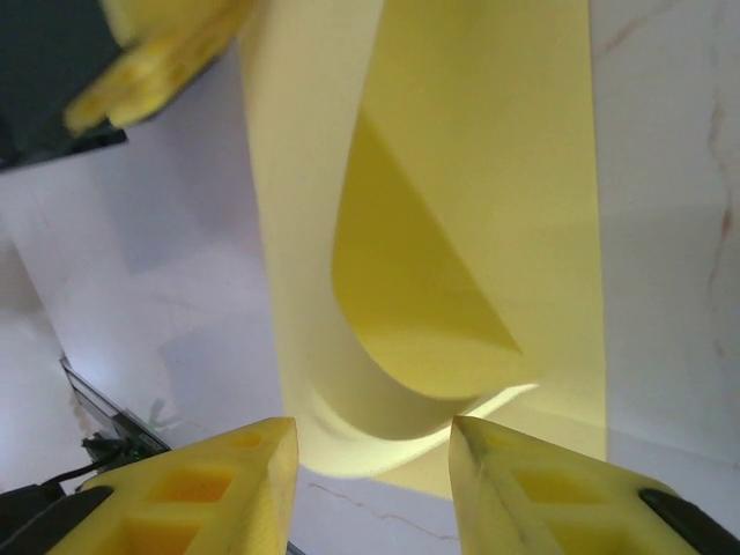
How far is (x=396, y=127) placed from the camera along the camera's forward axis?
0.356 ft

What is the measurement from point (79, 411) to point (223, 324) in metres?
0.572

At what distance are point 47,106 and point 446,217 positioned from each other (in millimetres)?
90

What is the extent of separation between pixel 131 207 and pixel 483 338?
21.1cm

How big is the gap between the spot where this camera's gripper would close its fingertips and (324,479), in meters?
0.127

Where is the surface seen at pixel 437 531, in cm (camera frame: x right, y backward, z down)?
(2.5, -15.9, 8.9)

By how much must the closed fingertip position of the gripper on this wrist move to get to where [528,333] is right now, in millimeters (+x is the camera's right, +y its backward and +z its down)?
(36, -11, -21)

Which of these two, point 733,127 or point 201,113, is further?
point 201,113

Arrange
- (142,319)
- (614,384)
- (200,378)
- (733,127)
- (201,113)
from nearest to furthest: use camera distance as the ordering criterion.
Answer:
(733,127) → (614,384) → (201,113) → (200,378) → (142,319)

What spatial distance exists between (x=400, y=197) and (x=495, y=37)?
0.138 ft

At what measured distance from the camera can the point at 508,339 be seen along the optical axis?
0.109 meters

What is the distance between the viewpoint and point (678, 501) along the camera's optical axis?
0.201ft

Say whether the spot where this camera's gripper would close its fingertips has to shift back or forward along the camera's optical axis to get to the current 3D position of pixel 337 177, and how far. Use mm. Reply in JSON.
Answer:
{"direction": "forward", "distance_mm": 34}

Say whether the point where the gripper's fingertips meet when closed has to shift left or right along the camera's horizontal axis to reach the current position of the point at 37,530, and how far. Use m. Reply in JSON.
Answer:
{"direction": "left", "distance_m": 0.042}

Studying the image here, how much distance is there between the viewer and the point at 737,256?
2.88 inches

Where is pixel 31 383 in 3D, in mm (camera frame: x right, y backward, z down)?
(-444, -594, 140)

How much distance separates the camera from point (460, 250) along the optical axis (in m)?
0.109

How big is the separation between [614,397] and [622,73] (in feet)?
0.210

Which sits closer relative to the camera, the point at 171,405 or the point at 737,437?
the point at 737,437

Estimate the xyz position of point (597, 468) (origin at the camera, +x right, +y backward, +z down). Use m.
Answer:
(0.035, -0.069, 0.029)

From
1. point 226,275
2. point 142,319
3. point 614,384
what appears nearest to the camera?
point 614,384

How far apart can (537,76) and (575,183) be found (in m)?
0.021

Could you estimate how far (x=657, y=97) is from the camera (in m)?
0.073

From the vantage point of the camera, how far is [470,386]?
11.8cm

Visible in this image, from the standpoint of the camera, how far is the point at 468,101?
9.4 cm

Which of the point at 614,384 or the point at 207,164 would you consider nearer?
the point at 614,384

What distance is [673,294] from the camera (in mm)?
81
